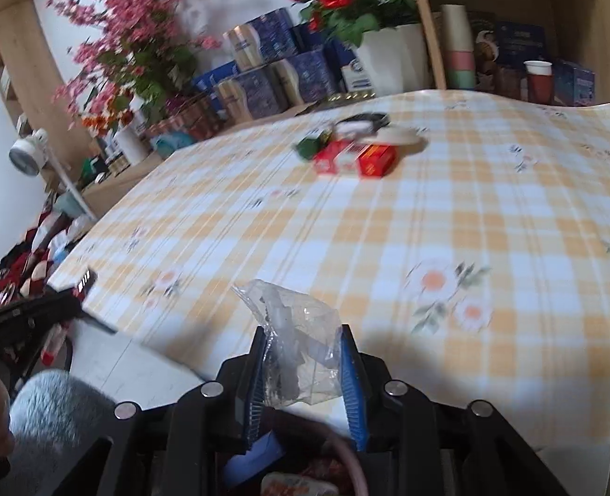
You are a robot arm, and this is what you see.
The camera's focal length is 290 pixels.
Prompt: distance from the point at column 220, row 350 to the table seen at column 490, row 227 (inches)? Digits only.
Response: 9.6

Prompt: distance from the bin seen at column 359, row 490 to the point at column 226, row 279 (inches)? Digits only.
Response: 9.9

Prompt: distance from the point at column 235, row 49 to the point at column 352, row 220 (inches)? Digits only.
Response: 31.9

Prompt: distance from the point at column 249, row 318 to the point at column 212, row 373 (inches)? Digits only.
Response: 2.1

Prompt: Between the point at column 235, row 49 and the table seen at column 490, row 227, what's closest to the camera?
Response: table seen at column 490, row 227

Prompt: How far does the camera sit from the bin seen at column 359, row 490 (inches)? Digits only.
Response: 8.1

